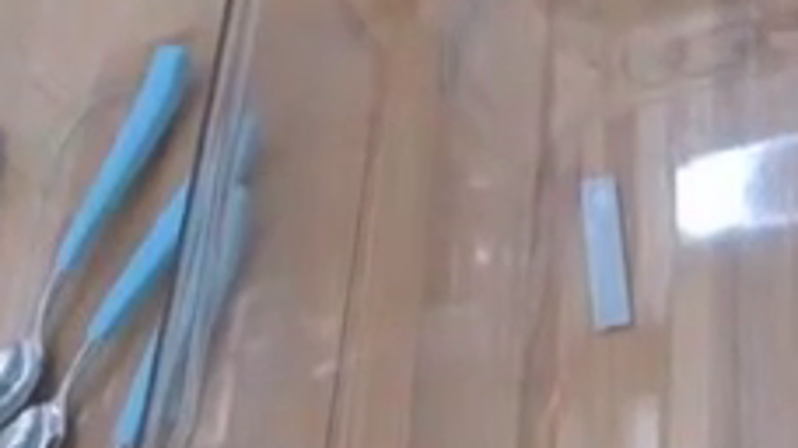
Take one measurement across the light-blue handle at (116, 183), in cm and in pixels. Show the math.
Physical size: about 8.6 cm
Endpoints: (79, 260), (185, 47)
Apparent size = sqrt((185 - 79)^2 + (260 - 47)^2) = 238 px
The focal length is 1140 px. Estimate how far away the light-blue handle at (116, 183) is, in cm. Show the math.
Depth = focal length * physical size / apparent size = 1140 * 8.6 / 238 = 41.2 cm
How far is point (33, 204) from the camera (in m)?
0.446
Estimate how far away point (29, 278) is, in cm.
42.9
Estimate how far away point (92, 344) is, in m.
0.384
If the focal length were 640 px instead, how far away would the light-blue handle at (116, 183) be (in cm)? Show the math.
Depth = focal length * physical size / apparent size = 640 * 8.6 / 238 = 23.1 cm
